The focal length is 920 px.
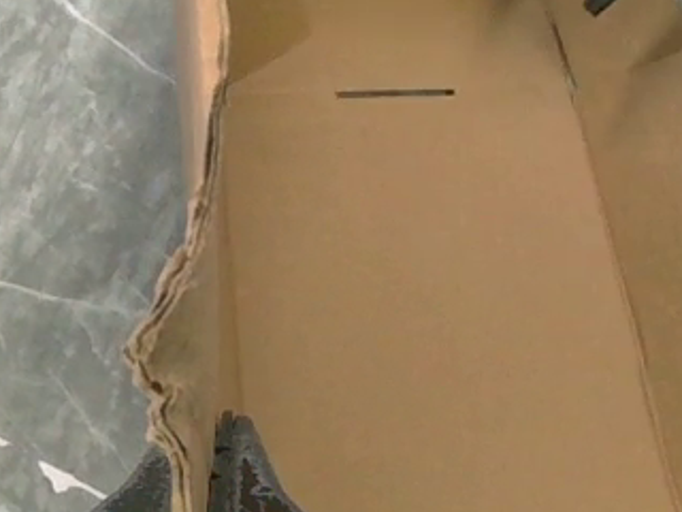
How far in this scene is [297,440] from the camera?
388 mm

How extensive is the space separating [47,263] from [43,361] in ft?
0.177

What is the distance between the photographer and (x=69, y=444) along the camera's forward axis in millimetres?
438

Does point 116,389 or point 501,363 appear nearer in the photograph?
point 501,363

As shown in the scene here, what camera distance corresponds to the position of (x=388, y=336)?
1.358 feet

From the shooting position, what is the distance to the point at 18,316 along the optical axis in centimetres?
46.6

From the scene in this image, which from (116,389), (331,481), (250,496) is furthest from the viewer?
(116,389)

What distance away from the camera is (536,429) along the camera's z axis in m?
0.400

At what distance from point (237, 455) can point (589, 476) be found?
12.10 inches

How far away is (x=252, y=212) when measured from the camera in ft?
1.419

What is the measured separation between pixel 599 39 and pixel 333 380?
0.726 feet

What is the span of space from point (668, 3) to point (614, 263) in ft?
0.435

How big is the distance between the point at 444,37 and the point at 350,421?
0.674 feet

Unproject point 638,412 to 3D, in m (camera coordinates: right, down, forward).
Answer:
(0.128, 0.069, 0.408)

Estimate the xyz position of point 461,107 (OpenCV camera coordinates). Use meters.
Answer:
(0.058, -0.072, 0.467)

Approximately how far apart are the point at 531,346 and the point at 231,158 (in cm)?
16.5

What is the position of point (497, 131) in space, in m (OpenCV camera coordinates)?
(0.075, -0.060, 0.463)

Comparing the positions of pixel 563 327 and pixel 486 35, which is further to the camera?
pixel 486 35

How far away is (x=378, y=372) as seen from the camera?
0.406m

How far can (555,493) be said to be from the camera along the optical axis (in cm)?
38.9

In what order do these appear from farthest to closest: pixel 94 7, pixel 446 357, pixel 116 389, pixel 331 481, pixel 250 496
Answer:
pixel 94 7, pixel 116 389, pixel 446 357, pixel 331 481, pixel 250 496

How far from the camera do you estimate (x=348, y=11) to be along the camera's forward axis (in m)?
0.480

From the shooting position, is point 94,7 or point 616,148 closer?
point 616,148
